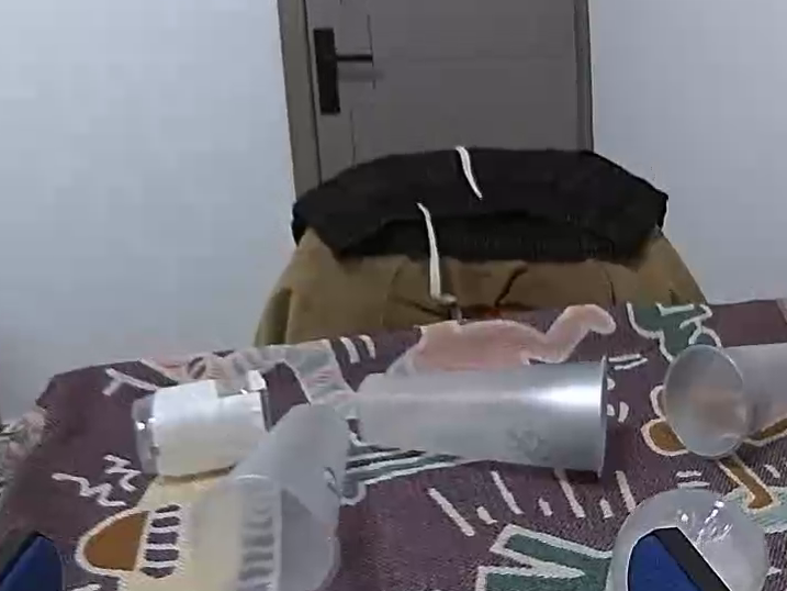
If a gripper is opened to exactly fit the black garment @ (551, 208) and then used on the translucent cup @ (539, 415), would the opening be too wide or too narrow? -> too wide
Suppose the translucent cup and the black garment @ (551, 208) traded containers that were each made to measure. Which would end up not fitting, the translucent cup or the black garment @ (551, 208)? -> the black garment
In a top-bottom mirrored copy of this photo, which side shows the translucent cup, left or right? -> right
